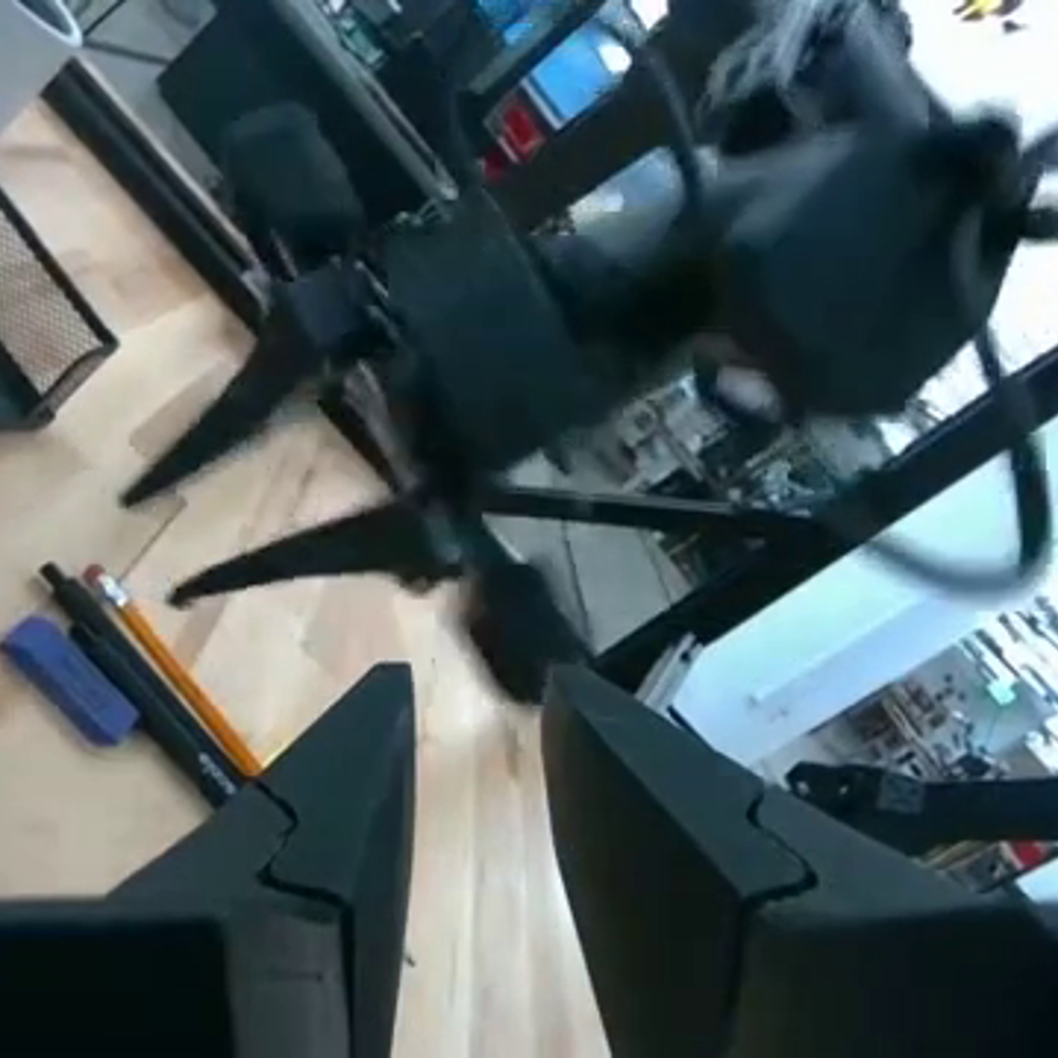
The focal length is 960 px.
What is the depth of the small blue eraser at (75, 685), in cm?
32.0
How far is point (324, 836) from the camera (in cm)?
6.5
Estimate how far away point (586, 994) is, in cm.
48.1
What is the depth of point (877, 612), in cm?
370.8
